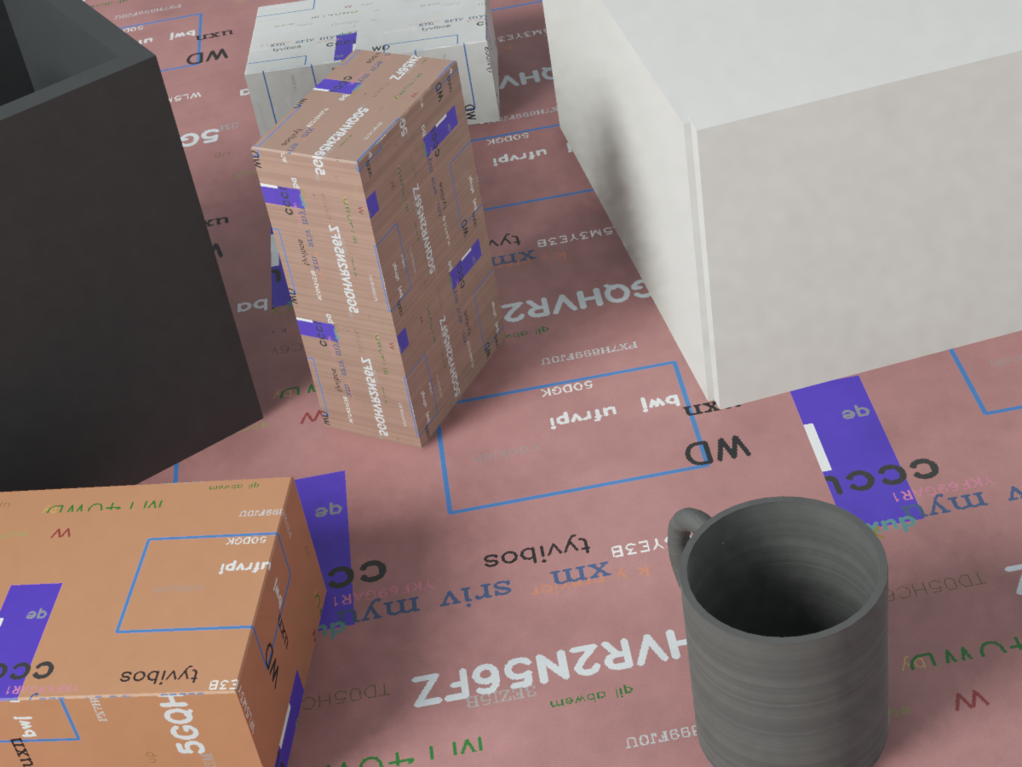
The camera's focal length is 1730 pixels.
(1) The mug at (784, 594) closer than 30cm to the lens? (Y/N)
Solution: N.
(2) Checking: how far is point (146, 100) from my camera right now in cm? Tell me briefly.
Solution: Looks like 80.7cm.
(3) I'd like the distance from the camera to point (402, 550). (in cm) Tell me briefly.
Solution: 83.8cm, roughly.
